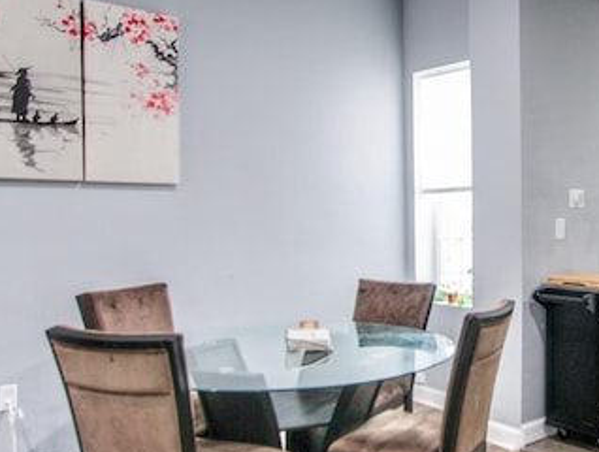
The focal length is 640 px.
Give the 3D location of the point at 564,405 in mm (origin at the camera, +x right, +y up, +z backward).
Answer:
(1515, -1026, -3491)

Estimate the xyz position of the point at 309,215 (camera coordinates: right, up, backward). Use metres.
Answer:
(0.08, 0.07, -4.03)

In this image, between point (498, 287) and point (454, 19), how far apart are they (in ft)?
5.96

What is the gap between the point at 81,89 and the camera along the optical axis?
3230 millimetres

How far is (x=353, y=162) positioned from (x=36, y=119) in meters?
1.95

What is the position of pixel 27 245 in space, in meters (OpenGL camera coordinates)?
(-1.27, -0.09, -3.13)

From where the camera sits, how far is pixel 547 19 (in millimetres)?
3605

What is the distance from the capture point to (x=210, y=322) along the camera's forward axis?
3604 millimetres

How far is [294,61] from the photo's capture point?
13.0 ft

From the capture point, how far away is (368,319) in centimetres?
348

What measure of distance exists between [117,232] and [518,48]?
7.79ft

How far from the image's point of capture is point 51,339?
1897 mm

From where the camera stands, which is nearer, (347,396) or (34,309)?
(347,396)

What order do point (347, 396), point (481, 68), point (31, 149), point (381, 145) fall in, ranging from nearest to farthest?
point (347, 396), point (31, 149), point (481, 68), point (381, 145)

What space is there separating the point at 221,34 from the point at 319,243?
1.38 meters

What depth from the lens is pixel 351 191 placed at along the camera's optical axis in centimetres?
423

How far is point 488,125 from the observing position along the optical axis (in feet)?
11.9

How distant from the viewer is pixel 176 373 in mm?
1764

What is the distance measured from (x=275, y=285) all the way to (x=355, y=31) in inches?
70.2

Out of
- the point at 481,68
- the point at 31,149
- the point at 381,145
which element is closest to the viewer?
the point at 31,149

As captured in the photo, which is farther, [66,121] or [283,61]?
[283,61]

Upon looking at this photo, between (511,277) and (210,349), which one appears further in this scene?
(511,277)

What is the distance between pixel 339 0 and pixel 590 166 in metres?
1.94
